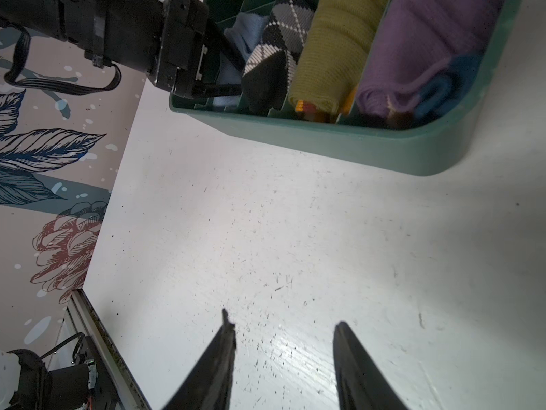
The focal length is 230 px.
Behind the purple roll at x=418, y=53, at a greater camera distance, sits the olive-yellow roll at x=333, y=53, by 3.4 cm.
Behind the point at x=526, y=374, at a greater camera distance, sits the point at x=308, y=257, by 9.7 cm.
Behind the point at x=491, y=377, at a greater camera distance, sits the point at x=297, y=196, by 11.1 cm.
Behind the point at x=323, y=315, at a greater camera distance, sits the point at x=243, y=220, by 8.6 cm.
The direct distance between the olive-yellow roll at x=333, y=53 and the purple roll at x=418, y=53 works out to 5.4 cm.
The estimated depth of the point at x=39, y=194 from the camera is 58.7 cm.
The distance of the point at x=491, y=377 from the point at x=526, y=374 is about 1.6 cm.
